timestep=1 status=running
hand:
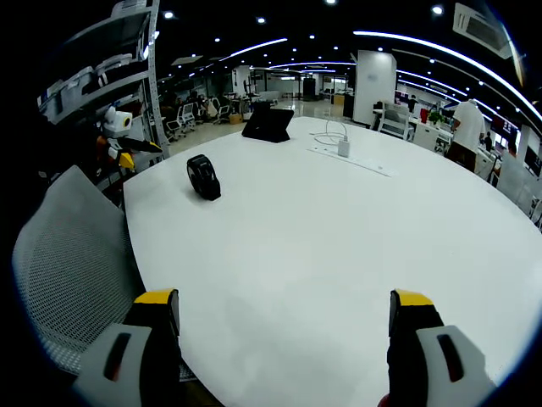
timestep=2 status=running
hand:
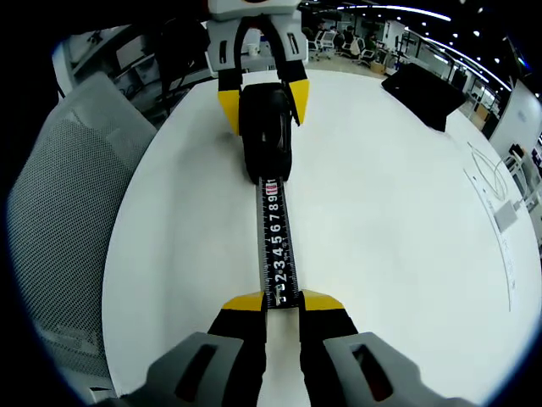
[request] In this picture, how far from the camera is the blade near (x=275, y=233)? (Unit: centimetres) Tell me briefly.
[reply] About 14.0cm from the camera.
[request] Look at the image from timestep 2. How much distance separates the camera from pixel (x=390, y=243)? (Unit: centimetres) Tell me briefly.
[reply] Somewhere near 14.1cm.
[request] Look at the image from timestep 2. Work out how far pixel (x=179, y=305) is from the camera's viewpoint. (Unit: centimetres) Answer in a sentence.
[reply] Pixel (x=179, y=305) sits about 11.8cm away.
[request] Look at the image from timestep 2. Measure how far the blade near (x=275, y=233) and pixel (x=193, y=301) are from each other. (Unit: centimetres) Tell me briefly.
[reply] About 9.0cm.
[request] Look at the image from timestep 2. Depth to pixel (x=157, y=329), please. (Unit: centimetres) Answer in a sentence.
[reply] That's 10.3cm.
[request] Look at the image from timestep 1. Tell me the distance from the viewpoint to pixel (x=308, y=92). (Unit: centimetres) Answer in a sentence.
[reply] It's about 549.1cm away.
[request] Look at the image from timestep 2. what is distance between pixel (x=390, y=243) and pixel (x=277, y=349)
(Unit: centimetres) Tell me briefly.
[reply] About 13.2cm.
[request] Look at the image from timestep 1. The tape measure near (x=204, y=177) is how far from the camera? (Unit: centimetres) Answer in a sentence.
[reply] I'd say 34.5cm.
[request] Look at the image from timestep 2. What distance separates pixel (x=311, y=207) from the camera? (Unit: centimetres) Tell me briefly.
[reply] 16.5cm or so.
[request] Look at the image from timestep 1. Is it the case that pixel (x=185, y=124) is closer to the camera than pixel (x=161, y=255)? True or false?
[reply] false
